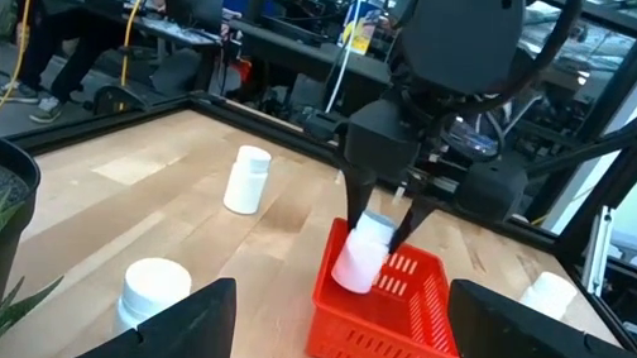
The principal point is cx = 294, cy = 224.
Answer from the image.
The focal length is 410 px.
(1) How is the bottle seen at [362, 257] positioned relative to the camera? Give its x, y, z in cm, where the axes are x right, y up, z backward.
Solution: (6.2, -3.1, -37.9)
